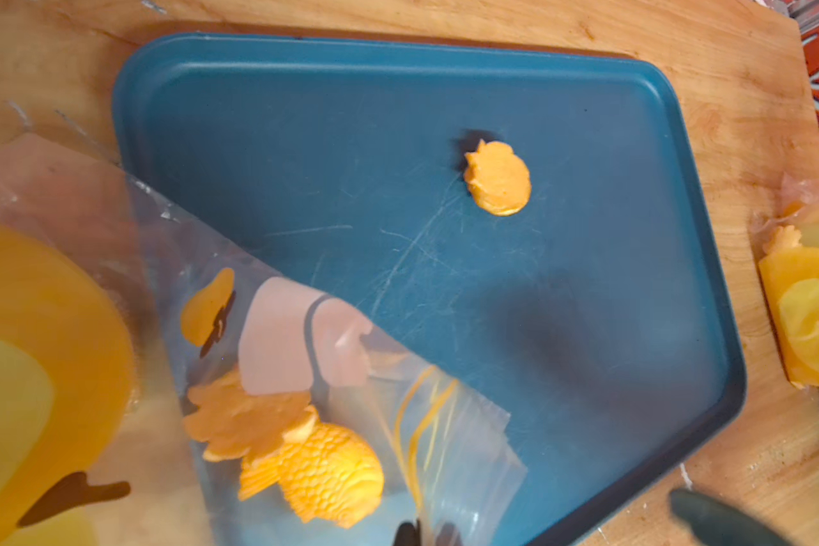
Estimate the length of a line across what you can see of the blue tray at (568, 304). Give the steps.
Actual size ≈ 32.7 cm
Edges: (328, 39), (676, 464)
Size in the image = √((676 − 328)² + (464 − 39)²) = 549 px
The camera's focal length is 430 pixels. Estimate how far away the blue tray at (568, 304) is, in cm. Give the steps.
Depth = focal length × actual size / size in the image = 430 × 32.7 / 549 = 25.6 cm
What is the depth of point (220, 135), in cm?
18.6
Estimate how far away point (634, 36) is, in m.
0.358
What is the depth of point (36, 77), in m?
0.161
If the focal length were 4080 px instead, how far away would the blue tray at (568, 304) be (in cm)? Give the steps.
Depth = focal length × actual size / size in the image = 4080 × 32.7 / 549 = 243.0 cm
